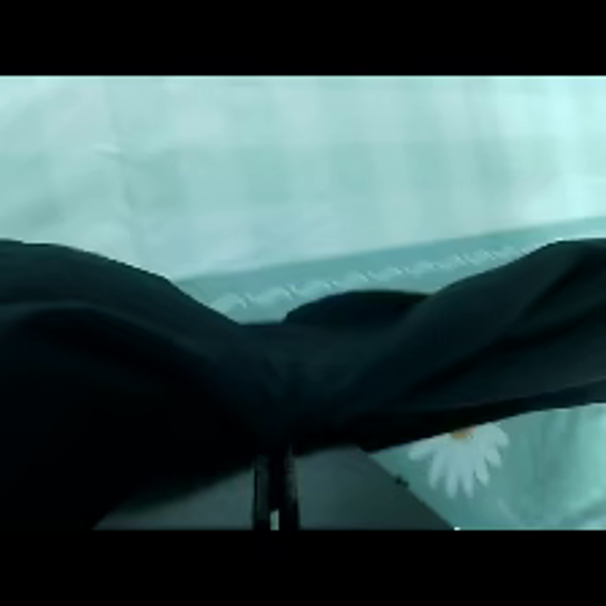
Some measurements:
1. At what distance from the camera does the surface at [117, 133] appear? Give it in cm. Roughly is fine.
38 centimeters
2. So which is further, the surface at [206, 242] or the surface at [561, 431]?
the surface at [561, 431]
3. What's the camera depth reading for the surface at [442, 120]? Give it in cm. Roughly is fine.
52 centimeters
4. Check: the surface at [577, 463] nearer than 100 centimeters to camera? Return a boolean.
true
5. What's the depth to the surface at [428, 106]? Give it in cm. Roughly is fine.
51 centimeters
6. For this image, determine the depth of the surface at [534, 125]. Give it in cm. Roughly is fine.
58 centimeters
7. Estimate the distance that separates the surface at [561, 431] and the surface at [428, 106]. Give it in cm. Roughly is fine.
30 centimeters
8. Calculate the distance from the surface at [534, 125] to the surface at [117, 133]. Give it in cm. Roughly is fine.
38 centimeters
